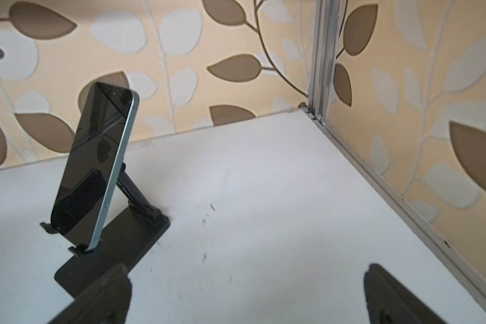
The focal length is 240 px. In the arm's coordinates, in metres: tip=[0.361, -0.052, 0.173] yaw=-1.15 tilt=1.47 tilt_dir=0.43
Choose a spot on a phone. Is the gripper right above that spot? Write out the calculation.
Phone: at (96, 169)
Where the gripper would land: below the image
Offset right in the image: about -0.148 m
Offset up in the image: about 0.132 m
Image right, in the arm's axes = (cos(yaw), sin(yaw)) = (cos(-1.15), sin(-1.15)) = (0.408, -0.913)
Image up, in the arm's axes = (-sin(yaw), cos(yaw)) = (0.913, 0.408)
Move = offset right * image right + offset up * image up = -0.148 * (0.408, -0.913) + 0.132 * (0.913, 0.408) = (0.060, 0.189) m
Goal = tip + move = (0.361, -0.052) + (0.060, 0.189) = (0.421, 0.137) m
Distance to move = sqrt(0.060^2 + 0.189^2) = 0.198 m
Lined up (within 0.02 m)? 0.198 >= 0.02, so no
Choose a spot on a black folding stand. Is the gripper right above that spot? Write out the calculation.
Black folding stand: at (116, 254)
Where the gripper would land: below the image
Offset right in the image: about -0.159 m
Offset up in the image: about 0.117 m
Image right, in the arm's axes = (cos(yaw), sin(yaw)) = (cos(-1.15), sin(-1.15)) = (0.408, -0.913)
Image up, in the arm's axes = (-sin(yaw), cos(yaw)) = (0.913, 0.408)
Move = offset right * image right + offset up * image up = -0.159 * (0.408, -0.913) + 0.117 * (0.913, 0.408) = (0.042, 0.193) m
Goal = tip + move = (0.361, -0.052) + (0.042, 0.193) = (0.403, 0.141) m
Distance to move = sqrt(0.042^2 + 0.193^2) = 0.198 m
Lined up (within 0.02 m)? 0.198 >= 0.02, so no
